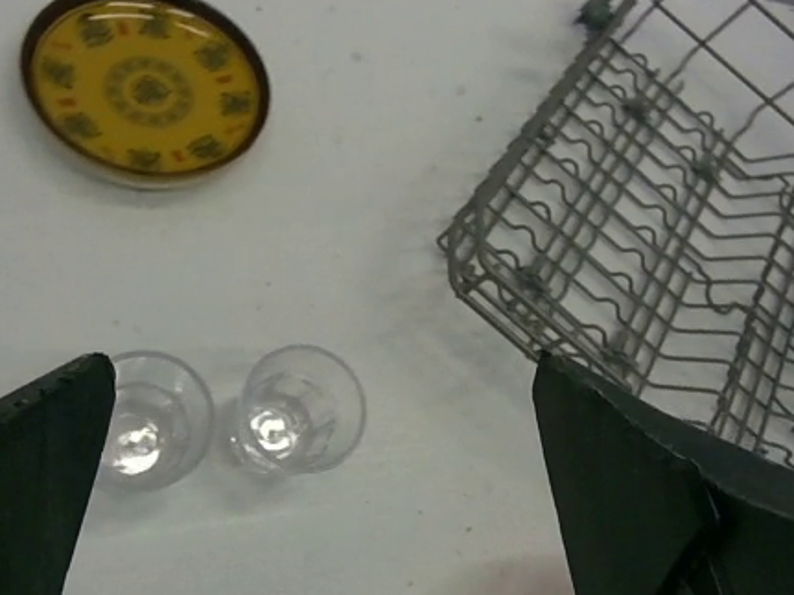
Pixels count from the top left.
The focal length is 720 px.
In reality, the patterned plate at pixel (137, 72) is 0.15 m wide.
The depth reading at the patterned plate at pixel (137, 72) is 0.46 m.
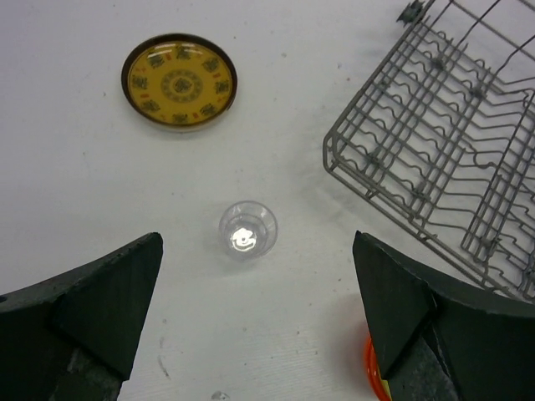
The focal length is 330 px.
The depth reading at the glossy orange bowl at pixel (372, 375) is 0.34 m.
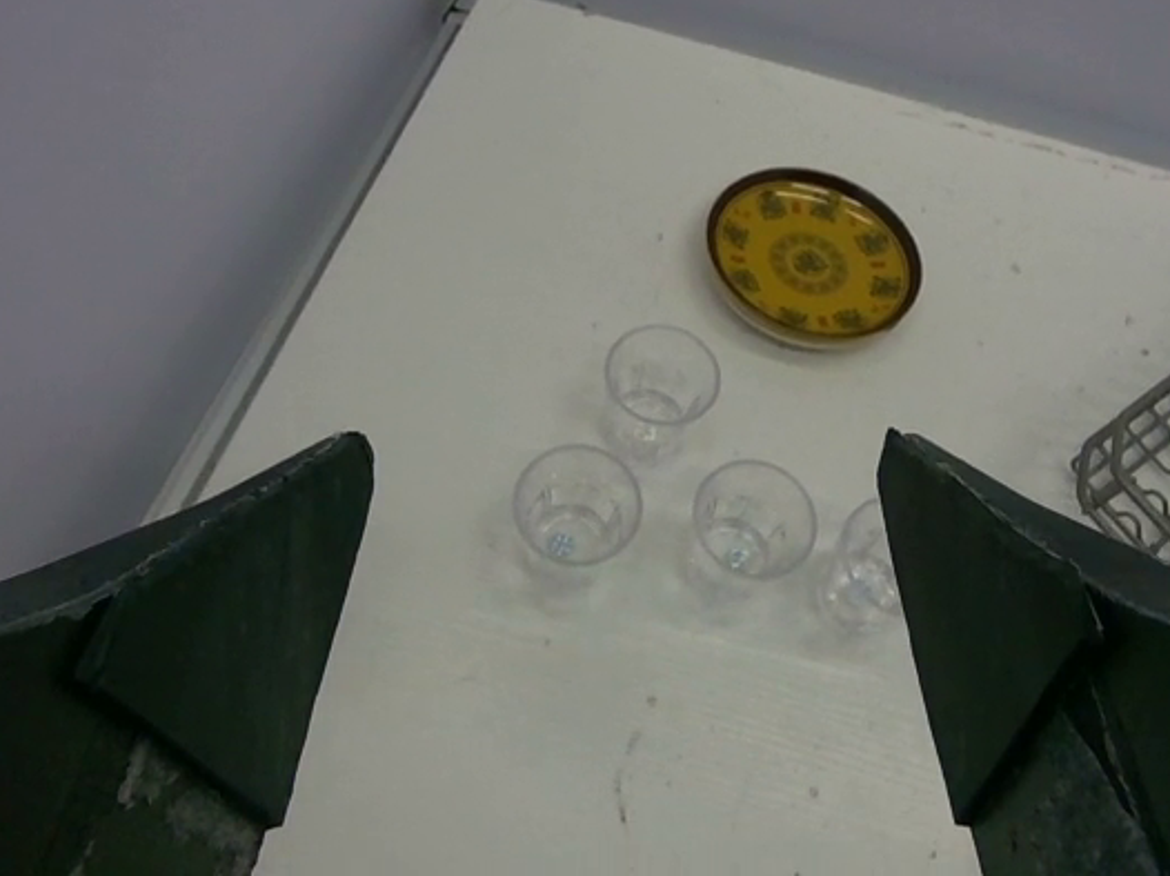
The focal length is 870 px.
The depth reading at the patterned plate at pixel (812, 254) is 0.61 m.
